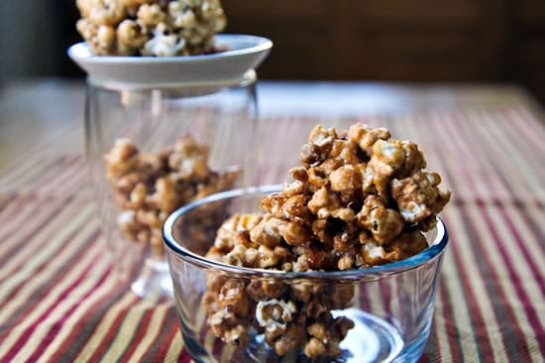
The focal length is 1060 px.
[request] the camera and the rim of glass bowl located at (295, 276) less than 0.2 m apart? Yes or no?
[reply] no
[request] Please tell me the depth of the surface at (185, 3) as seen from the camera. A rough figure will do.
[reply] 0.57 m
